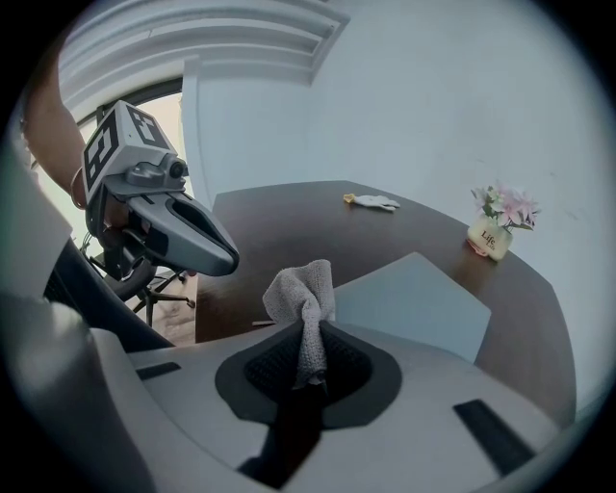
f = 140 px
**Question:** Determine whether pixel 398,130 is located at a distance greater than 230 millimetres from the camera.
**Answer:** yep

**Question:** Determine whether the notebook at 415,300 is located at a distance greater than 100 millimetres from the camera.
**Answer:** yep

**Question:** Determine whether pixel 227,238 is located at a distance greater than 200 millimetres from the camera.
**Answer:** nope

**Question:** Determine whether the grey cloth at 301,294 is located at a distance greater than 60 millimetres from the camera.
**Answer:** yep

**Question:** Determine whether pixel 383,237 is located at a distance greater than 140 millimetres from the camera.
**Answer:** yep

